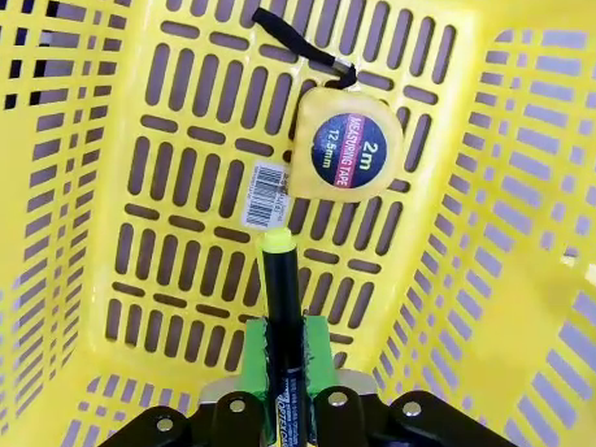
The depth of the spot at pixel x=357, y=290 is 12 inches.
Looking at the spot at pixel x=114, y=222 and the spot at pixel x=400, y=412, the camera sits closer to the spot at pixel x=400, y=412.
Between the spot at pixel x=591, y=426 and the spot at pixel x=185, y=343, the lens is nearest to the spot at pixel x=591, y=426.
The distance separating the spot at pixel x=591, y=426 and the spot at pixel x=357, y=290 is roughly 7 inches.
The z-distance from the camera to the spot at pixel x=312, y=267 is 11 inches.
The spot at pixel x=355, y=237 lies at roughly 11 inches from the camera.
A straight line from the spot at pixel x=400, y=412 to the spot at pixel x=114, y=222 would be 9 inches long.
